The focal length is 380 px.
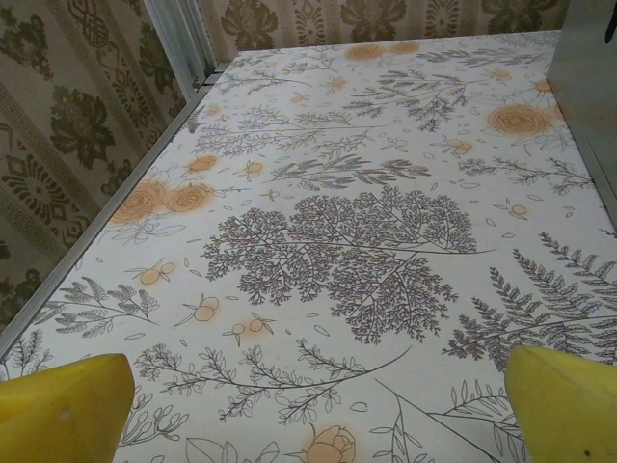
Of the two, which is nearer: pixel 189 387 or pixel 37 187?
pixel 189 387

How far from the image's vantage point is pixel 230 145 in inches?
11.97

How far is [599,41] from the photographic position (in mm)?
220

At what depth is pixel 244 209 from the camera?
0.248m

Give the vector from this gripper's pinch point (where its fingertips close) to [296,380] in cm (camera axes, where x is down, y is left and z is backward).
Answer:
(3.1, 0.9, -7.2)

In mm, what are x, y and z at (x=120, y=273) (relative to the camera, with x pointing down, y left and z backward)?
(25, 116, -227)

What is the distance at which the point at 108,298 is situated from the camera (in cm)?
21.4

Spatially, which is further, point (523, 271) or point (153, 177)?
point (153, 177)

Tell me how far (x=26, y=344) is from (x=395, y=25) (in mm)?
423

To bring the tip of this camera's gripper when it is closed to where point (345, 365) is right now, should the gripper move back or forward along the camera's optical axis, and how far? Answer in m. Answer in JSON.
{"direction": "forward", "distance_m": 0.073}

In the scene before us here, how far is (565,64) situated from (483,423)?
25.4 cm

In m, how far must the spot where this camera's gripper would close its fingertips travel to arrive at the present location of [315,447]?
0.073

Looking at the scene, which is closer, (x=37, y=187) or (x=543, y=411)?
(x=543, y=411)

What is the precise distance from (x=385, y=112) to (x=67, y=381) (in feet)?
0.921

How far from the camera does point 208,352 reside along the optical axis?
182 millimetres

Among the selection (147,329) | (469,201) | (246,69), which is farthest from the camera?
(246,69)

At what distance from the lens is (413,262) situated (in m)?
0.199

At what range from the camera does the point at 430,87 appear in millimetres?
317

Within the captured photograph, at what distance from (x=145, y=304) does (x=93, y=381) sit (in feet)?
0.450

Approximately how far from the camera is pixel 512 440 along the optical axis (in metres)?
0.138

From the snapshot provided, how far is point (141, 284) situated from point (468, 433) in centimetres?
18.2

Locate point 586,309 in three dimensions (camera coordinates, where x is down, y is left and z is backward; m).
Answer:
(0.035, -0.123, -0.167)

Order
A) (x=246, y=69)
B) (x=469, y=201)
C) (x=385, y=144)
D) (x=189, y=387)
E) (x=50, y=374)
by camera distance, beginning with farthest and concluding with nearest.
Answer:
(x=246, y=69), (x=385, y=144), (x=469, y=201), (x=189, y=387), (x=50, y=374)

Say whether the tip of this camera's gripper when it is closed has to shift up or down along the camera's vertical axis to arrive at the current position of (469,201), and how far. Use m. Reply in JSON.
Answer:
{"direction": "up", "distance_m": 0.053}

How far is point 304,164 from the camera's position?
0.891 feet

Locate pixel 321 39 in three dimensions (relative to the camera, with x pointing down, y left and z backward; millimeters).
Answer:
(-221, -11, -427)

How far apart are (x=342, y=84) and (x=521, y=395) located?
31.0 cm
